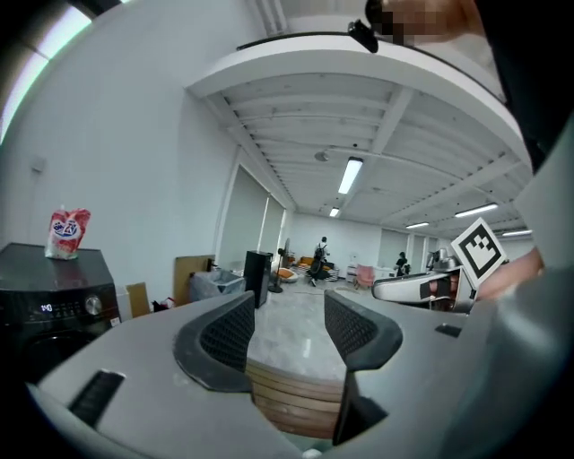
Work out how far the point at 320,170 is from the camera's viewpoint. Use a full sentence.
From the look of it, the point at 320,170 is 2.66 m from the camera.
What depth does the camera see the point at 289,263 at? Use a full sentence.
The camera depth at the point at 289,263 is 5.76 m.
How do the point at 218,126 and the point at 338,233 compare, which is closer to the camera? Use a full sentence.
Between the point at 218,126 and the point at 338,233, the one that comes first in depth is the point at 218,126.
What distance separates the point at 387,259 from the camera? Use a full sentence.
The distance from the camera to the point at 387,259 comes out to 4.78 m.
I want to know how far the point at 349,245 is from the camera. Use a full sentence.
Seen from the camera, the point at 349,245 lies at a depth of 5.29 m.
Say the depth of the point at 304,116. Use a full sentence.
The distance from the camera to the point at 304,116 comes out to 1.40 m.
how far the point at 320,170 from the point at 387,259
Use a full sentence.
The point at 387,259 lies at a distance from the point at 320,170 of about 4.66 m.
